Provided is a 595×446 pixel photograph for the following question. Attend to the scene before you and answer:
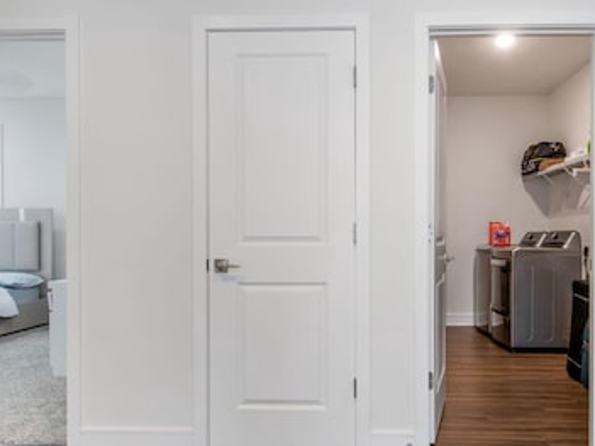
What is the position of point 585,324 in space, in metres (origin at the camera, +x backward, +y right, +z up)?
(-3.50, 2.00, -0.71)

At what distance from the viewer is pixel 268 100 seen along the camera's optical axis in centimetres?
250

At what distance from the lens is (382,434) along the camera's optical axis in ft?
7.70

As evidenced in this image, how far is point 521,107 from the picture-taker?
5877mm

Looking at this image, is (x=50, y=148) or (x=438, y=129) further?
(x=50, y=148)

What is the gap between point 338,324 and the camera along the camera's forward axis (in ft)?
7.91

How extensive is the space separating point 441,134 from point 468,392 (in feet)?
5.49

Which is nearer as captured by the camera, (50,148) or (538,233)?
(538,233)

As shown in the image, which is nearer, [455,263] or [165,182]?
[165,182]

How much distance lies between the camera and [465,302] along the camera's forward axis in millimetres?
5829

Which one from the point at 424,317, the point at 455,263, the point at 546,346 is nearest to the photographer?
the point at 424,317

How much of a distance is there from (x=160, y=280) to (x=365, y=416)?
1.13 meters

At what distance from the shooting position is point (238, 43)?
252 cm

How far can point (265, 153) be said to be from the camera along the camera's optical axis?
249cm

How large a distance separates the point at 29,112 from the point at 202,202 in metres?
4.90

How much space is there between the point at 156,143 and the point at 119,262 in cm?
58

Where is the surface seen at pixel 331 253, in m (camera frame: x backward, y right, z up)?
(-2.44, 0.16, -0.14)

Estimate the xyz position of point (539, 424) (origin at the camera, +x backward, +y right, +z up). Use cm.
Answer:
(-274, 133, -110)

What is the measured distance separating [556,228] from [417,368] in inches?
152

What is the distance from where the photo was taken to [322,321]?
2425 mm

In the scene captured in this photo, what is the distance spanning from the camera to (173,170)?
253 cm

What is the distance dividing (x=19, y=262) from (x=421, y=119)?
17.0 feet

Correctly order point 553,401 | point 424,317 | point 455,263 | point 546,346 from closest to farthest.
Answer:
point 424,317 → point 553,401 → point 546,346 → point 455,263
